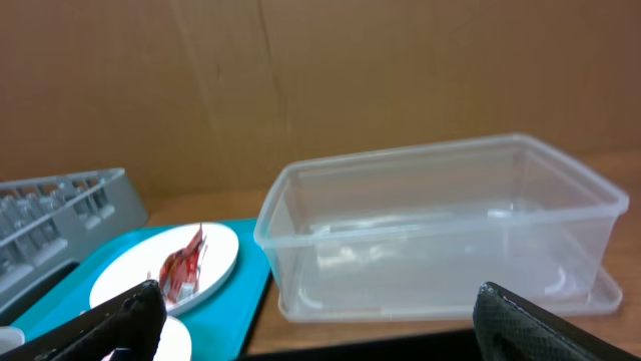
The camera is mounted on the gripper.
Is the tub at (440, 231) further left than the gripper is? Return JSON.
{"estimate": false}
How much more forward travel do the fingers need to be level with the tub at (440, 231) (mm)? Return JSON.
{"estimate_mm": 149}
